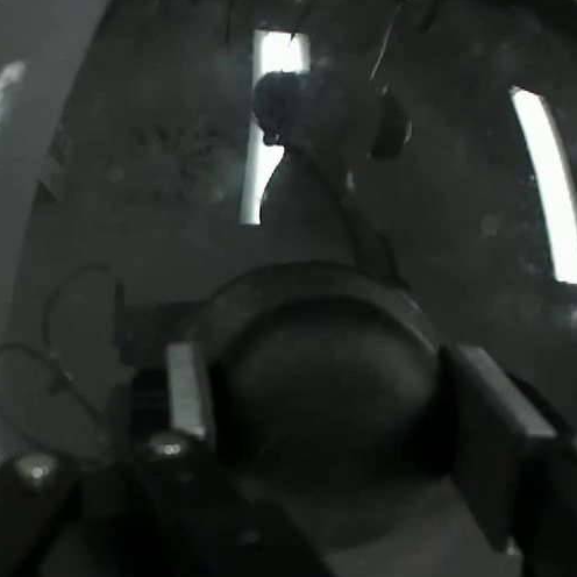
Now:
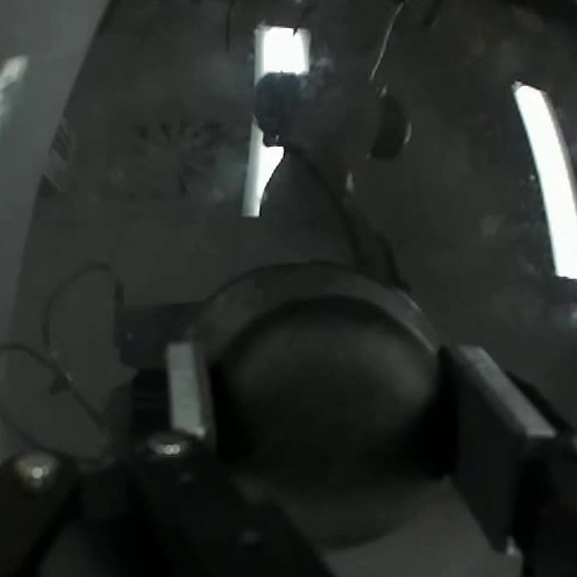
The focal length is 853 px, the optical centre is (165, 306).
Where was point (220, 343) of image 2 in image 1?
moved
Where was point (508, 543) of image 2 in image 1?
on the gripper
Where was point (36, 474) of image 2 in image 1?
on the gripper
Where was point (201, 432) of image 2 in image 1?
on the gripper
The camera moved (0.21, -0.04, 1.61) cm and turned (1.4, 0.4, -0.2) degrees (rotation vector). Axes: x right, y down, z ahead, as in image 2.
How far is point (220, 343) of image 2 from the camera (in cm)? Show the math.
In image 1: it moved, so can't triangulate
Depth by eye ≈ 15.7 cm
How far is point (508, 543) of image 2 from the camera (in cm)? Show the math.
In image 1: it moves with the camera, so can't triangulate
Depth by eye ≈ 13.8 cm
